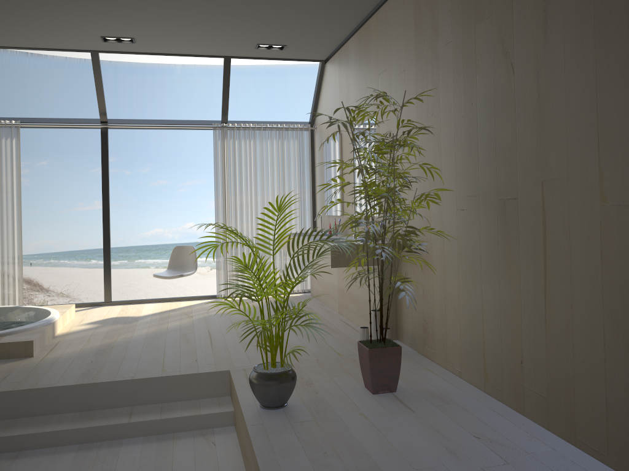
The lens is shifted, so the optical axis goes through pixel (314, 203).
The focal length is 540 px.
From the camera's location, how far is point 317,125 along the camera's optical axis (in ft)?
21.9

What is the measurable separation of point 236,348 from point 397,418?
1767mm

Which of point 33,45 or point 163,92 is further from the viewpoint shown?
point 163,92

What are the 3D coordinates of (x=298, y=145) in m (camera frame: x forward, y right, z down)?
(6.67, -0.19, -0.71)

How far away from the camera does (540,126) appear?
255 centimetres

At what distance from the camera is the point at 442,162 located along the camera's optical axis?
3.51m

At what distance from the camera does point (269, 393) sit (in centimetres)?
282

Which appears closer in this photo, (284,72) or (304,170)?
(304,170)

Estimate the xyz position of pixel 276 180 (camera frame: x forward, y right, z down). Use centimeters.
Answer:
(665, -46, -27)

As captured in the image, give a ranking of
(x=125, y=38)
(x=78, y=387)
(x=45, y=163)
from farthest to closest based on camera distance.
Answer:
1. (x=45, y=163)
2. (x=125, y=38)
3. (x=78, y=387)

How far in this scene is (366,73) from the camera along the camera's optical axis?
4896mm

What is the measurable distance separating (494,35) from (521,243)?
3.67 ft

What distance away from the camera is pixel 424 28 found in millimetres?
3721

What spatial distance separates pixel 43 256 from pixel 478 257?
14.6m

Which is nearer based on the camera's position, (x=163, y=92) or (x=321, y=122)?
(x=321, y=122)

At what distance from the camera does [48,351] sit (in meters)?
4.24

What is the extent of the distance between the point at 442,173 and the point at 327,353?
5.10ft

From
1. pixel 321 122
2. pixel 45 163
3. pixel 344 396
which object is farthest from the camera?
pixel 45 163

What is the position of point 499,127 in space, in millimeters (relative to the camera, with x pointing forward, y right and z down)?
(2875, 979, -401)

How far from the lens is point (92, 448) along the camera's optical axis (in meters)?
3.08

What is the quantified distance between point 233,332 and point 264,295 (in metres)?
2.08

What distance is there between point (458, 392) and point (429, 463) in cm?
90

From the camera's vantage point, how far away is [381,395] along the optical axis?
10.1 feet
